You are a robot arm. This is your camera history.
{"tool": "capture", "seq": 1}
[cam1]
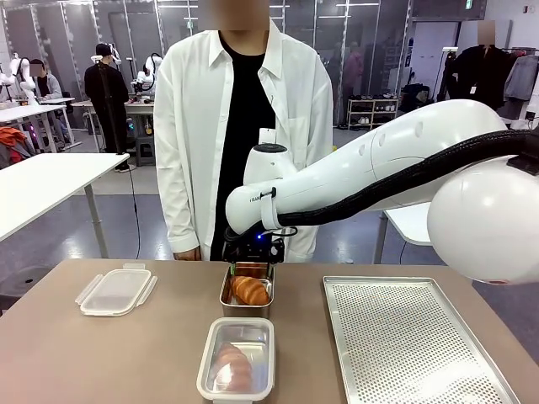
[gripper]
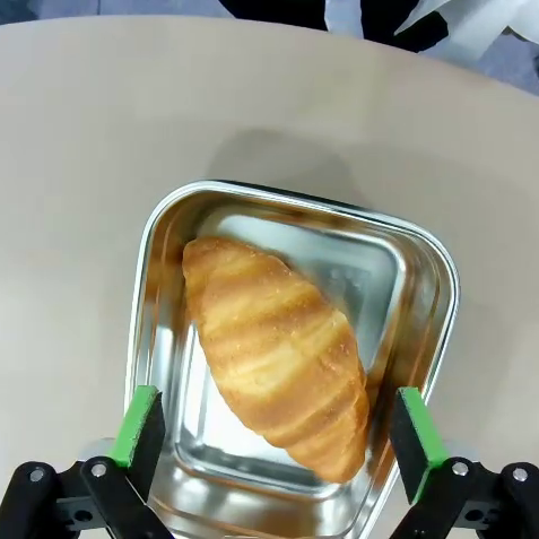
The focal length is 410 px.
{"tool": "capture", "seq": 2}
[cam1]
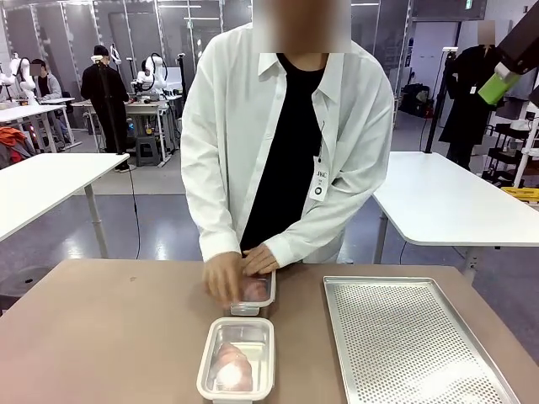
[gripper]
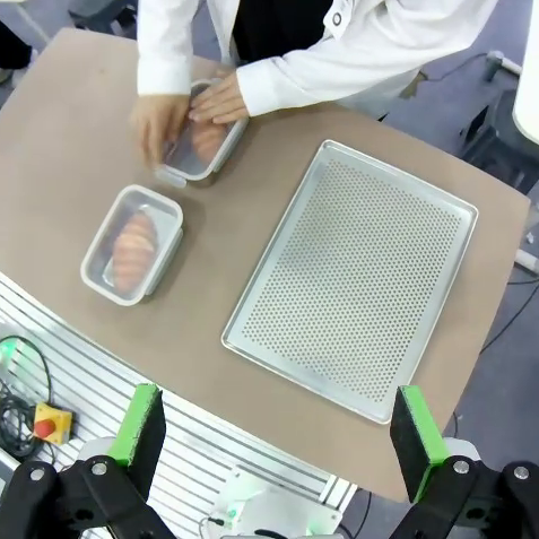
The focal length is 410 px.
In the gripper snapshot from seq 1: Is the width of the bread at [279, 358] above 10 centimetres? No.
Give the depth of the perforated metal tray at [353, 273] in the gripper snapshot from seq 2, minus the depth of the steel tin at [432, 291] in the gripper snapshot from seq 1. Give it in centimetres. 50.6 centimetres.
